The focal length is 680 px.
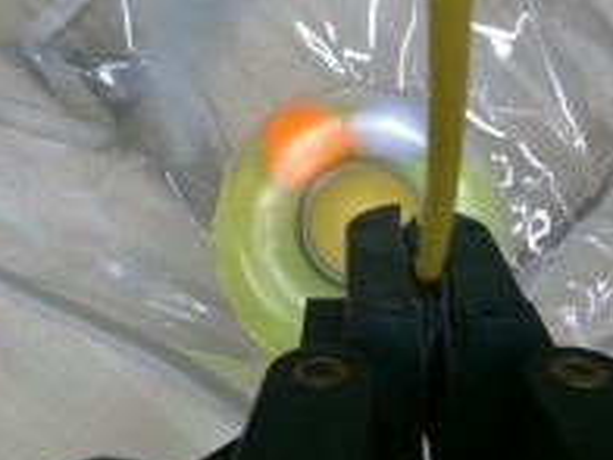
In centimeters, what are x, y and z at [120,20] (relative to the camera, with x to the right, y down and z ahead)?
(-8.3, -9.4, 30.8)

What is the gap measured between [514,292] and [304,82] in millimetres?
248

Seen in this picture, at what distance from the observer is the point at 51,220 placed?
317 millimetres

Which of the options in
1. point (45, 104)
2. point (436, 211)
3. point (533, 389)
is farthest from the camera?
point (45, 104)

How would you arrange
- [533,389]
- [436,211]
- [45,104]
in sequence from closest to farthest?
[533,389] < [436,211] < [45,104]

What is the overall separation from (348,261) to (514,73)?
0.259 m

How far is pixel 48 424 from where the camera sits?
1.072 ft

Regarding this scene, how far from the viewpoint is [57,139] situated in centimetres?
31.4

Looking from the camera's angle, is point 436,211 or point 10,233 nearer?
point 436,211

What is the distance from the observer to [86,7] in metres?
0.306

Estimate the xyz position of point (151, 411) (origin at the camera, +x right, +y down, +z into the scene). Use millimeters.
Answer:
(-73, 86, 329)

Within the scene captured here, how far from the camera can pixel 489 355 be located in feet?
0.253

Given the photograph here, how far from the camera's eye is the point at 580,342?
1.112 ft

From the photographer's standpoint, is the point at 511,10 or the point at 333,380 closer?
the point at 333,380

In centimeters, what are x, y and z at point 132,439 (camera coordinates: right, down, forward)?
(-8.2, 10.0, 33.0)

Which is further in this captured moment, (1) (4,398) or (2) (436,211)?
(1) (4,398)

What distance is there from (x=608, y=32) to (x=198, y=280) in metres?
0.232

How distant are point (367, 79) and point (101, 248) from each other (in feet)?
0.480

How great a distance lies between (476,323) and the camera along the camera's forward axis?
0.252 feet

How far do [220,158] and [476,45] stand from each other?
13.3 centimetres

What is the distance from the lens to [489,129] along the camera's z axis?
324mm

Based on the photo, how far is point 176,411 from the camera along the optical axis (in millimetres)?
330

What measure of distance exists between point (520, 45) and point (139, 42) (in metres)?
0.179
